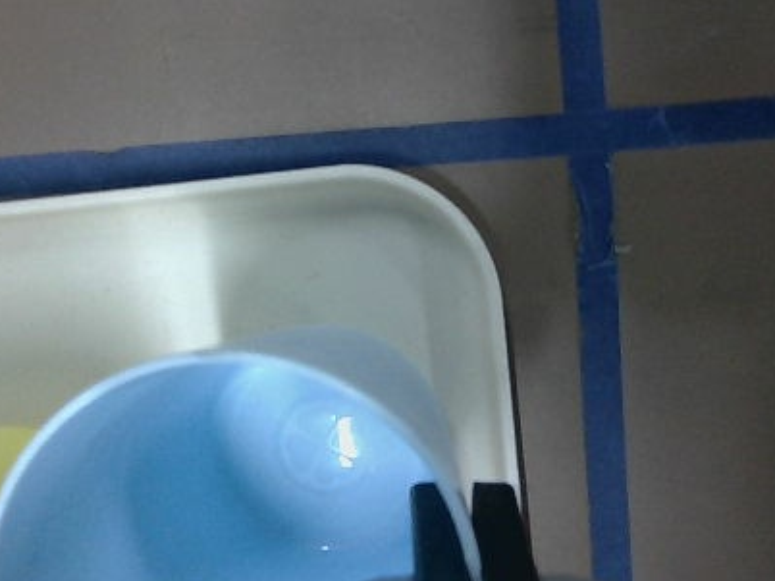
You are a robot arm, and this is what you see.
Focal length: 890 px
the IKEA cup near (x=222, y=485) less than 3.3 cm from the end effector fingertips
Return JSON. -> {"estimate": false}
